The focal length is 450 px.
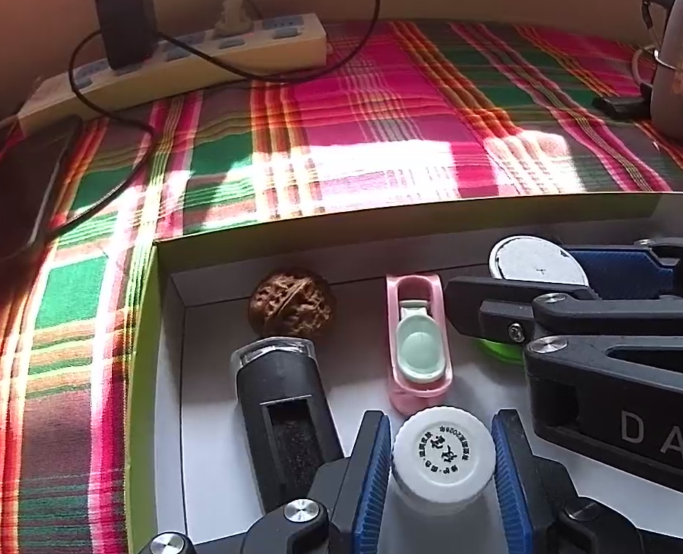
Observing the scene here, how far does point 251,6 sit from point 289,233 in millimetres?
349

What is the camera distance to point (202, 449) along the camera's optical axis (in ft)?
0.434

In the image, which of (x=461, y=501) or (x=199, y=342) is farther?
(x=199, y=342)

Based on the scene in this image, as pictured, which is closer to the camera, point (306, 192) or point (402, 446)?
point (402, 446)

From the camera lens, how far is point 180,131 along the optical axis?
0.266m

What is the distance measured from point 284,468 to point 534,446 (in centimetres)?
7.9

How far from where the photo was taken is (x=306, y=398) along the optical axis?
119 millimetres

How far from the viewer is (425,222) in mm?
155

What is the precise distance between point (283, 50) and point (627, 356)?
0.316m

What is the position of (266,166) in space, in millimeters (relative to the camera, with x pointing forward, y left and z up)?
(228, 40, 57)

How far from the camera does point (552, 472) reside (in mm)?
83

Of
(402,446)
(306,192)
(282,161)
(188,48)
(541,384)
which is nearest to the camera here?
(541,384)

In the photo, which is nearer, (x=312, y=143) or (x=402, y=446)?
(x=402, y=446)

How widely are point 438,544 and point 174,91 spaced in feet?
1.075

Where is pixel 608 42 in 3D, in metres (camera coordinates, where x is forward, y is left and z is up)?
(0.418, -0.300, 0.292)

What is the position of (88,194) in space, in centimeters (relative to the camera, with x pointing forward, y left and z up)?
(23.1, 15.0, 4.9)

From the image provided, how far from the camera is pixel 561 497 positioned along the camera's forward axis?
0.245 feet

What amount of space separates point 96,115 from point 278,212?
0.209 meters

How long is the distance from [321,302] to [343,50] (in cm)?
27.9

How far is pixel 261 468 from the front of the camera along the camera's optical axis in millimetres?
109

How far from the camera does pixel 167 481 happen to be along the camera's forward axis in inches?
4.50

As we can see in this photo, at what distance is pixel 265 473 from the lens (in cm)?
10.8

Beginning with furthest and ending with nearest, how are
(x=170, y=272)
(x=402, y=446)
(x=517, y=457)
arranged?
1. (x=170, y=272)
2. (x=402, y=446)
3. (x=517, y=457)
